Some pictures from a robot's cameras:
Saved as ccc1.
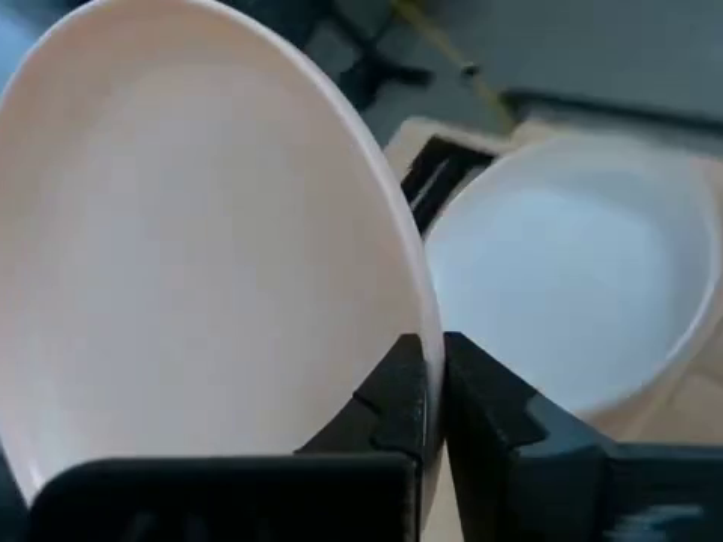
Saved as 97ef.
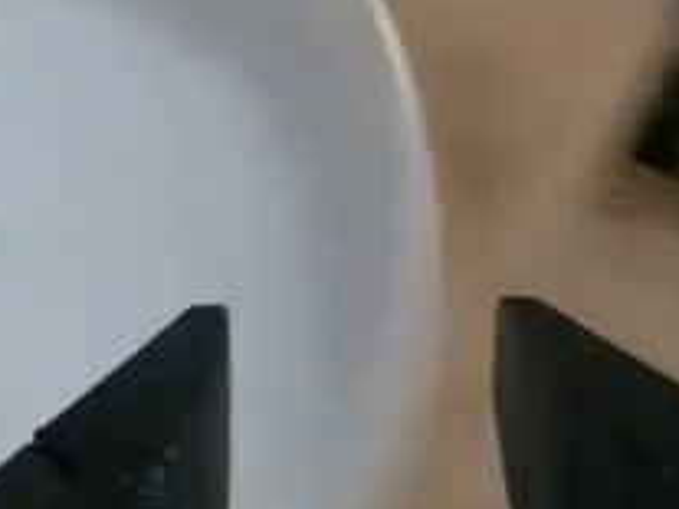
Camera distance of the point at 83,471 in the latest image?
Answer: Approximately 7 centimetres.
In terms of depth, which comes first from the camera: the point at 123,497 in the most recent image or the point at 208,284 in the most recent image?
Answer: The point at 123,497 in the most recent image.
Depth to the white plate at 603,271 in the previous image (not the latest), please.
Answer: Approximately 26 centimetres.
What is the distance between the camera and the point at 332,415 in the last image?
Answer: Approximately 18 centimetres.
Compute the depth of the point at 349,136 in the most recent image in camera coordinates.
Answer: Approximately 18 centimetres.
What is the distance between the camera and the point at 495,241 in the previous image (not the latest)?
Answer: Approximately 31 centimetres.
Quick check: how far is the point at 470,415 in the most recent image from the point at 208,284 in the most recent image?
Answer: Approximately 15 centimetres.
